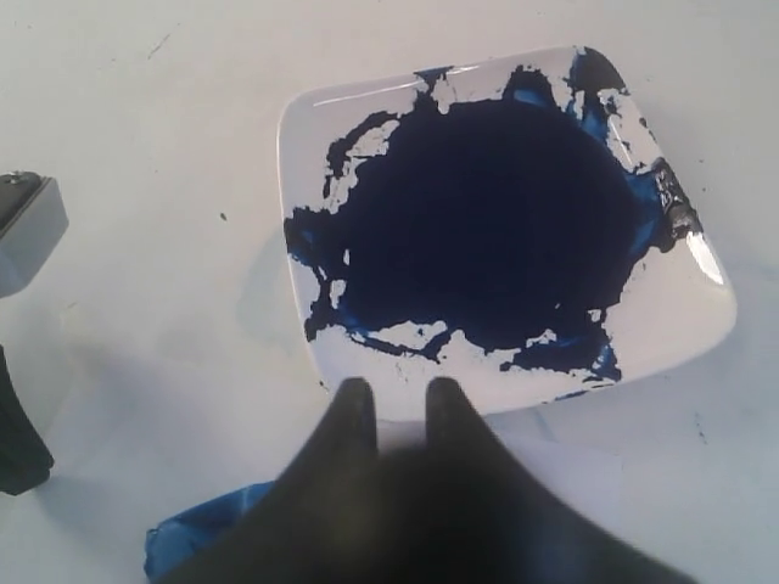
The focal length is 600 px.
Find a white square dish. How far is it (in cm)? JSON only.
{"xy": [688, 316], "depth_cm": 32.7}
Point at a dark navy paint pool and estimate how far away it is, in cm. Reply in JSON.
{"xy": [487, 232], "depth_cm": 37.3}
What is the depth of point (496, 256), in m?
0.36
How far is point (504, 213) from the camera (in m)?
0.38
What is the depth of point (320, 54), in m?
0.46
